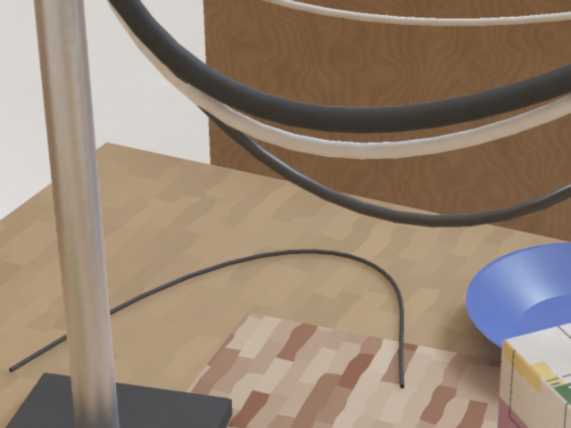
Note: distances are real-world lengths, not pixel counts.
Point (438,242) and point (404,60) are two hundred fifty-two millimetres apart.
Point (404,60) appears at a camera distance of one thousand two hundred eighty-nine millimetres.
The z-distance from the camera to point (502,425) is six hundred eighty-two millimetres.
